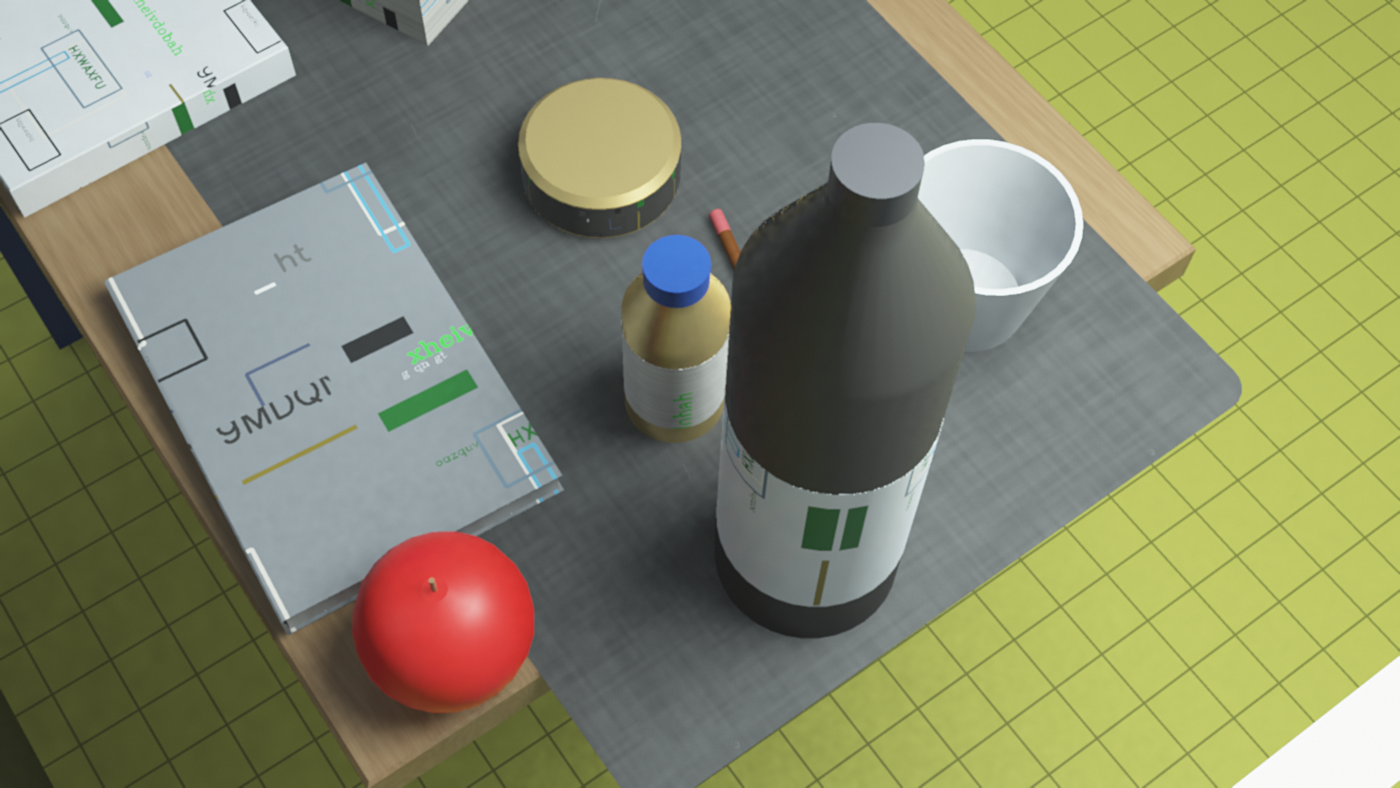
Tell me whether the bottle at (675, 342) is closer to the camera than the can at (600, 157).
yes

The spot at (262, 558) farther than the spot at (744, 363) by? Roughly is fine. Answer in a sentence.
The depth gap between the spot at (744, 363) and the farther spot at (262, 558) is 7 inches.

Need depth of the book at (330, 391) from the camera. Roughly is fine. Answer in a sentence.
Relative to the camera, the book at (330, 391) sits at a depth of 33 inches.

